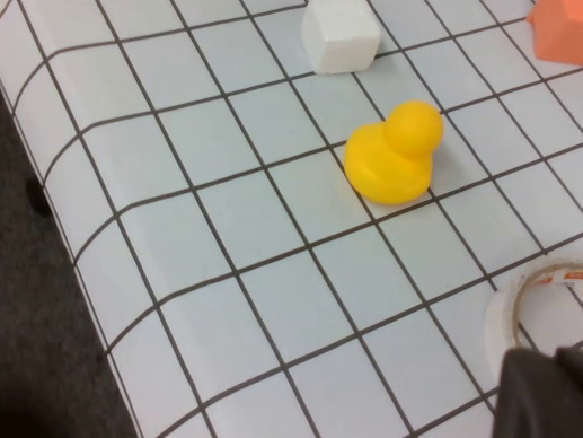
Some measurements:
Point to a tape roll, then give the depth in inches. (567, 296), 14.1 inches
camera to the point at (498, 291) distance pls
(in inches) Looks like 14.0 inches.
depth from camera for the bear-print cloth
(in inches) This photo doesn't show any bear-print cloth.
